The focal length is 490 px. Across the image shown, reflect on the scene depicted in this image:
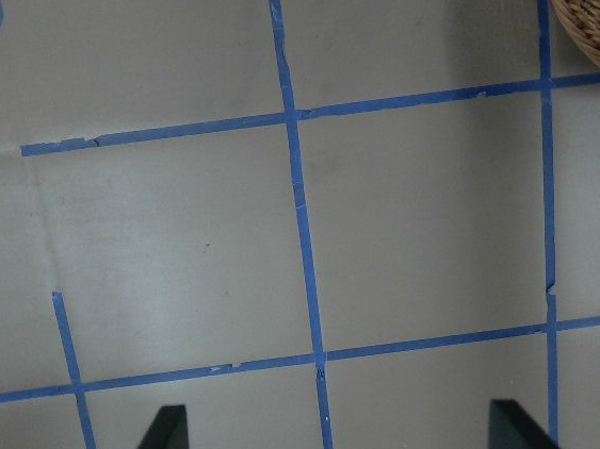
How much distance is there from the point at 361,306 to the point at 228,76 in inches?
9.97

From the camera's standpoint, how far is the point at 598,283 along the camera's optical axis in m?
0.49

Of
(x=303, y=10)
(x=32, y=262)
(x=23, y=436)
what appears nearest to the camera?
(x=303, y=10)

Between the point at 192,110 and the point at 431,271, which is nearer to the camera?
the point at 192,110

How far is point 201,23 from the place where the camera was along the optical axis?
0.44m

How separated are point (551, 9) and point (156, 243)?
0.42 meters

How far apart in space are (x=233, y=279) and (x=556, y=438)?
0.38m

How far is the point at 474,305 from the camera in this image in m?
0.49

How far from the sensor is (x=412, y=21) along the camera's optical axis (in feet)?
1.45

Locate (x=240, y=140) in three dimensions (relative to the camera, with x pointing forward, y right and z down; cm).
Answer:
(45.6, -5.5, -7.7)

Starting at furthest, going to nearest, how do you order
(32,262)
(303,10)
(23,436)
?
(23,436) → (32,262) → (303,10)

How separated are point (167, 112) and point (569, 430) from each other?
20.65 inches

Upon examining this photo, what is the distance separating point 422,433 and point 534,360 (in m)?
0.14

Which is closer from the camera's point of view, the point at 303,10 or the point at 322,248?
the point at 303,10

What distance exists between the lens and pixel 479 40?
0.45 meters

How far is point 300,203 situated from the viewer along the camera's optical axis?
46.8cm

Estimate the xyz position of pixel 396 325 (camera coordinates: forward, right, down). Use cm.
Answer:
(49.2, 9.7, 10.1)

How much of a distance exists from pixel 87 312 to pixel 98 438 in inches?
5.46

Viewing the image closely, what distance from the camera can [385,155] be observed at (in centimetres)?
46.2

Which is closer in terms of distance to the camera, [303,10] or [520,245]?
[303,10]

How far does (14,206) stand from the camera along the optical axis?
18.20 inches

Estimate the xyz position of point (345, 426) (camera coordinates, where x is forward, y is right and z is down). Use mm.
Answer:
(511, 48, 211)

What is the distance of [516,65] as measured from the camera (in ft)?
1.48
